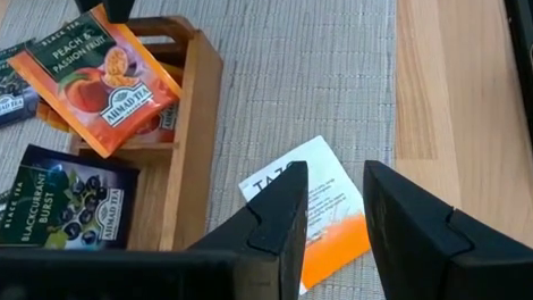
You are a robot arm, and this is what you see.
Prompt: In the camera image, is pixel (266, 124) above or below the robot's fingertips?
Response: Pixel (266, 124) appears above the robot's fingertips in the camera image.

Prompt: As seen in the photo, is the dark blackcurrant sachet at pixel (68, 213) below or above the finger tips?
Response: The dark blackcurrant sachet at pixel (68, 213) appears below the finger tips in the photo.

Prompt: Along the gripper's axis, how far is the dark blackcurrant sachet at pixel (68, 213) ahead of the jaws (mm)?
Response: 84 mm or so.

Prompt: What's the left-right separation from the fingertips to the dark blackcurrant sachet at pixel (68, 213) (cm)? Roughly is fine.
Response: Looks like 14 cm to the left.

